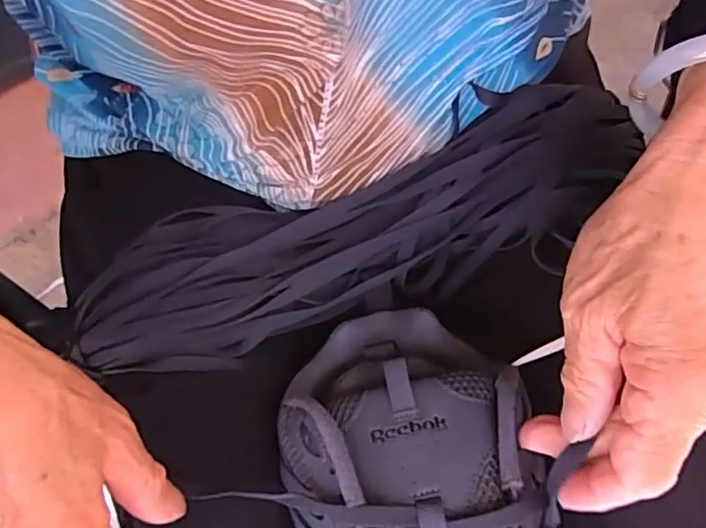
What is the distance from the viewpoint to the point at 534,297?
0.327 m

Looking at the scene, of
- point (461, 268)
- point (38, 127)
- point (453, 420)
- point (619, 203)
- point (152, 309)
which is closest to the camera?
point (619, 203)

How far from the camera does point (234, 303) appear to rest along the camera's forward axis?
0.308m

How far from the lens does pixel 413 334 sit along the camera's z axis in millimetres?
318

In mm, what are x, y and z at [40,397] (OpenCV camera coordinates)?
(-108, 46, 203)

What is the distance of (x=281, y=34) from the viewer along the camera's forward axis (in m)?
0.258

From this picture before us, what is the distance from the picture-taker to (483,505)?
0.247 meters

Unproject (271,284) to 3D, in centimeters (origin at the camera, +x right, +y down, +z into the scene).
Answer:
(-4.3, 1.1, 31.2)

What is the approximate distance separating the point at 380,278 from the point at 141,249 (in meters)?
0.131

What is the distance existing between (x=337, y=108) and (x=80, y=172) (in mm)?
178

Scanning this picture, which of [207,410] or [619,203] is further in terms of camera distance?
[207,410]

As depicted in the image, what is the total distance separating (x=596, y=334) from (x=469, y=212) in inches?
4.86

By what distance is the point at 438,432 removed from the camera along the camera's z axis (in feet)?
0.851

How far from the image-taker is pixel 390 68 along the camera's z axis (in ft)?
0.984

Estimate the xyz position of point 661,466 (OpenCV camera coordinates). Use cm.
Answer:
(10.2, 6.7, 19.5)

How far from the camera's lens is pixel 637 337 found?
18.9 cm

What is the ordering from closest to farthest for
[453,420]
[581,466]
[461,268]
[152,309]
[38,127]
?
[581,466], [453,420], [152,309], [461,268], [38,127]

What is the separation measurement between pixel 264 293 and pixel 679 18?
22.1 cm

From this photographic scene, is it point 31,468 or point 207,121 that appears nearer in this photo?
point 31,468

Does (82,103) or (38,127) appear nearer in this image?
(82,103)

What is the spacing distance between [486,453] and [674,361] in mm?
99

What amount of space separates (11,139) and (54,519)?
71.6 centimetres

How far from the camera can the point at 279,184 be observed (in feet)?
1.091
